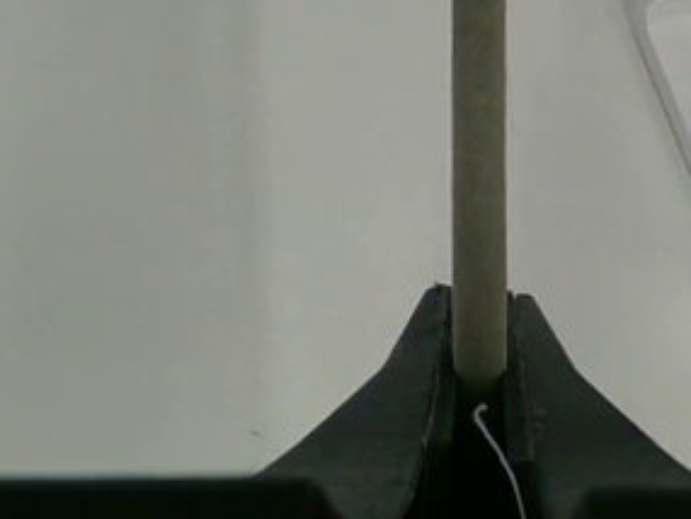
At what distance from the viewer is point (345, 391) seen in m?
0.496

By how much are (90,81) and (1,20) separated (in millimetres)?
60

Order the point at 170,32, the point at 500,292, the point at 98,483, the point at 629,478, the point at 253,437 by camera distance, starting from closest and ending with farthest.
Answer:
1. the point at 98,483
2. the point at 629,478
3. the point at 500,292
4. the point at 253,437
5. the point at 170,32

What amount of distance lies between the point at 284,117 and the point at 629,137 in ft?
0.648

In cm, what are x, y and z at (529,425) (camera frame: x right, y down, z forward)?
(1.8, 1.6, 9.1)

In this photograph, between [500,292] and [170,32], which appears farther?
[170,32]

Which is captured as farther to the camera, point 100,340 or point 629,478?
point 100,340

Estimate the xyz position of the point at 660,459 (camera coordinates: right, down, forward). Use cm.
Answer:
(2.8, 1.8, 8.3)

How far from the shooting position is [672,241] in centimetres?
51.8

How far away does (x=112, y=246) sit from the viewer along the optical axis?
511 millimetres

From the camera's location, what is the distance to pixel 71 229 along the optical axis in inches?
20.19

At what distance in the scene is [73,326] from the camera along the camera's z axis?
50.1 cm

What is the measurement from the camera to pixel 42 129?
52.6cm

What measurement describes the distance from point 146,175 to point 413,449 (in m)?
0.452

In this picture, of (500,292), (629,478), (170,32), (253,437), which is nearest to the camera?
(629,478)

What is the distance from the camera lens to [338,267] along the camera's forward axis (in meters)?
0.511

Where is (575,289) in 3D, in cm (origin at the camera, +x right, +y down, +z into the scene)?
(12.7, 1.7, 51.0)

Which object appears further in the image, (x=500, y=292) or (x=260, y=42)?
(x=260, y=42)

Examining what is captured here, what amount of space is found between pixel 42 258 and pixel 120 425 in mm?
95

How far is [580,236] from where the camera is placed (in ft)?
1.699

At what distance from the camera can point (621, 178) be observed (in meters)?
0.526

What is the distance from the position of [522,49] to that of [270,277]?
197 mm

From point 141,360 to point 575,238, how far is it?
237mm
